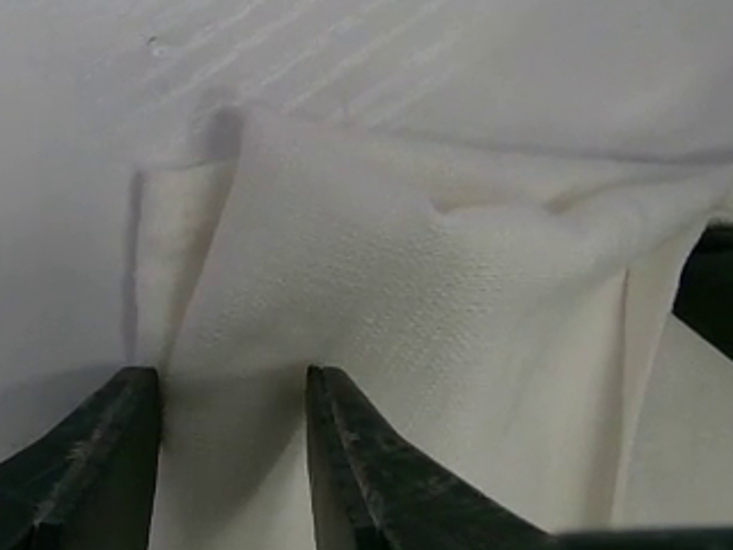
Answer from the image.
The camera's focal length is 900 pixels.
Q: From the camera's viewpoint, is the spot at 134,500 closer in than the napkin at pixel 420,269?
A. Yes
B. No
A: A
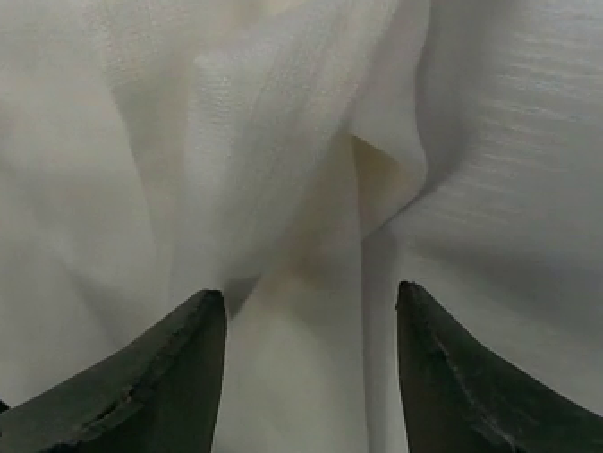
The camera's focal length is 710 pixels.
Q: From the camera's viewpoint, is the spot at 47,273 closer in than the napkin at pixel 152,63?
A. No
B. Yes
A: A
